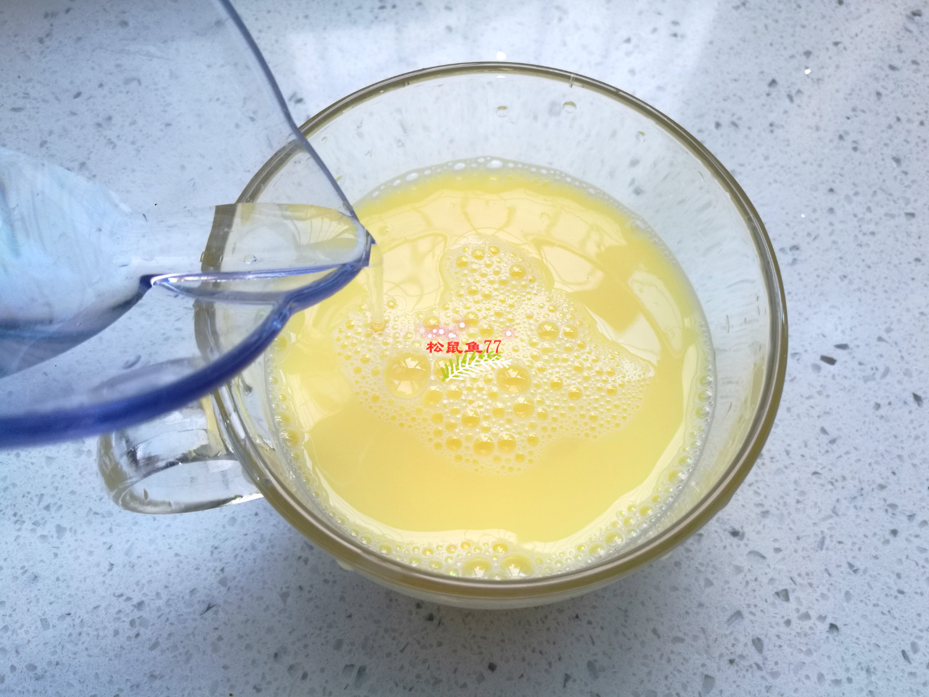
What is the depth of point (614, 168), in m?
0.160
